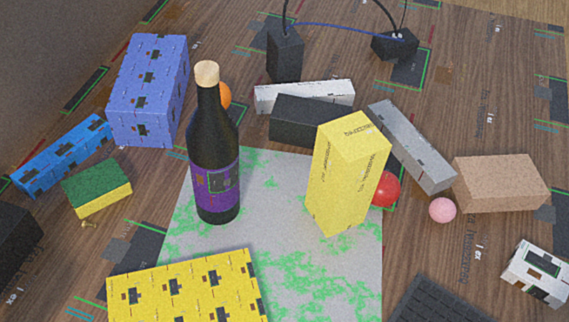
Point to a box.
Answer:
(62, 157)

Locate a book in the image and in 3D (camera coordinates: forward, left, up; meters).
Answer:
(184, 315), at (0.650, 0.143, -0.221)

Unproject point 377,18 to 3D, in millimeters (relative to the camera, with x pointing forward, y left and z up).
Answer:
(1184, -227, 351)

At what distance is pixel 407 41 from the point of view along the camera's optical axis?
1070mm

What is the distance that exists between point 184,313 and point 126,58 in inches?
19.98

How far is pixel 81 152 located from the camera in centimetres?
82.6

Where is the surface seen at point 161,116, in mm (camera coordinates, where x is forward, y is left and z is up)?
(808, 216, 78)

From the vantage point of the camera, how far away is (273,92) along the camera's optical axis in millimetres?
934

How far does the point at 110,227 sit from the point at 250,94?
402mm

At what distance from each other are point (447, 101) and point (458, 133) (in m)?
0.09

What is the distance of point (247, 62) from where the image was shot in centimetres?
104.9

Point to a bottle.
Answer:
[213,150]

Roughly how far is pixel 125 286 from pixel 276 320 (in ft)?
0.75

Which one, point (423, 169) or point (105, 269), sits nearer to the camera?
point (105, 269)

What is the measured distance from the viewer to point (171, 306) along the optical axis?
0.66 m

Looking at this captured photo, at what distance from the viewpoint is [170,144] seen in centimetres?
86.6

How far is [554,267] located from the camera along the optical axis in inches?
28.99

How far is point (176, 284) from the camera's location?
26.73 inches
